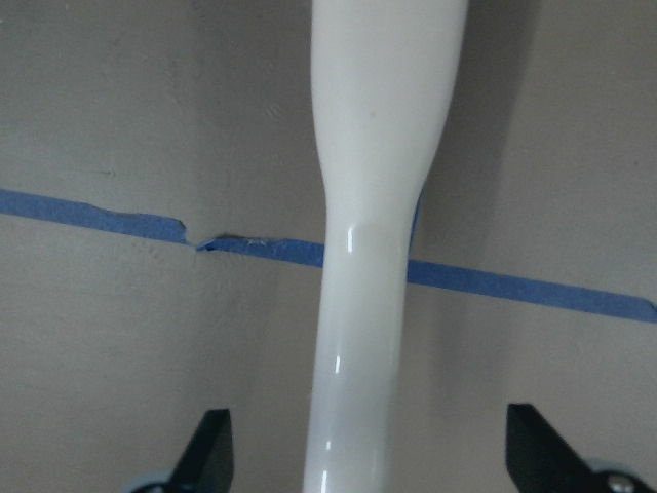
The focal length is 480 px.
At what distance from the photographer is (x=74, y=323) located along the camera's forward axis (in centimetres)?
20.3

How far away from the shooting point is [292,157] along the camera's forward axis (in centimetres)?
17.8

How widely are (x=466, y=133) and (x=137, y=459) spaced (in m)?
0.205

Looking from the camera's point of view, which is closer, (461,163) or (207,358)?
(461,163)

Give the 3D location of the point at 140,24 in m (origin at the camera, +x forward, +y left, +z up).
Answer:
(0.166, 0.066, 0.078)

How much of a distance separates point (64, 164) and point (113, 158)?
2.0 centimetres

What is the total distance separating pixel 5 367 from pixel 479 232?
0.696 ft

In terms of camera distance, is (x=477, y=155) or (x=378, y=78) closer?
(x=378, y=78)

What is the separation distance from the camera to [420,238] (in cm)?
18.5

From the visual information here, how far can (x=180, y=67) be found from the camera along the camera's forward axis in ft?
0.556

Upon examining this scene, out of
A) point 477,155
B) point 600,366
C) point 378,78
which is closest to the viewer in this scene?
point 378,78

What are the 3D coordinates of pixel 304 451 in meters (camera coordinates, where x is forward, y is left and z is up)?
(0.218, 0.012, -0.093)

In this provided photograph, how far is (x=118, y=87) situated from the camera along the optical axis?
0.566ft

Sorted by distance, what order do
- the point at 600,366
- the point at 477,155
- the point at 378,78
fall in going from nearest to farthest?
the point at 378,78 → the point at 477,155 → the point at 600,366

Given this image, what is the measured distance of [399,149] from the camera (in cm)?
11.9

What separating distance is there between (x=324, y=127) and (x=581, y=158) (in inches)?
4.15

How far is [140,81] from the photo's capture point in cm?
17.1

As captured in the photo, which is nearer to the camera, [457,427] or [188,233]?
[188,233]

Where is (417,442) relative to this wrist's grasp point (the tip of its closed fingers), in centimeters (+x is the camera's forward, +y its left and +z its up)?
(5.4, -2.7, -2.9)

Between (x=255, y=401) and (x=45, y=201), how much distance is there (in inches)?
4.68

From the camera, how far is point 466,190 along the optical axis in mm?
178

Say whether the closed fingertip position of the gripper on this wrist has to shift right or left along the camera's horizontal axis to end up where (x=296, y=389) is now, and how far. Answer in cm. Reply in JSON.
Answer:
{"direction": "left", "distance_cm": 2.7}

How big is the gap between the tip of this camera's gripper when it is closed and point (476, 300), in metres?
0.067

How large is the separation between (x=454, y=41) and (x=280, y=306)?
0.396 feet

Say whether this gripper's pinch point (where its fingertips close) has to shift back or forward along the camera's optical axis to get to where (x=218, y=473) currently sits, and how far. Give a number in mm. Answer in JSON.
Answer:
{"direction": "back", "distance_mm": 31}

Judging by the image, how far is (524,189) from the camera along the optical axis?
0.582ft

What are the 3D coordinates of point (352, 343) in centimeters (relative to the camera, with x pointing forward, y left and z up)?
(12.6, -0.6, -2.5)
